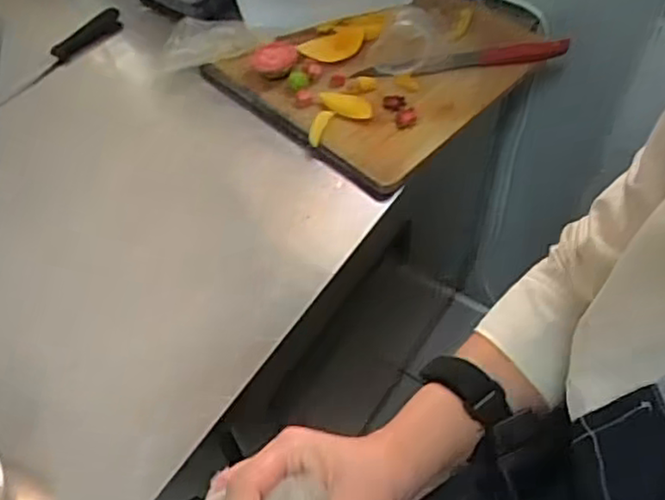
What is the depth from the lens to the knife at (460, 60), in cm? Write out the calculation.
Opposite edges: (356, 72), (569, 47)
Physical size parallel to the image plane ≈ 28.2 cm
Size in pixels = √((569 − 356)² + (72 − 47)²) = 214 px
Focal length ≈ 670 px
Distance = focal length × physical size / size in pixels = 670 × 28.2 / 214 = 88.3 cm
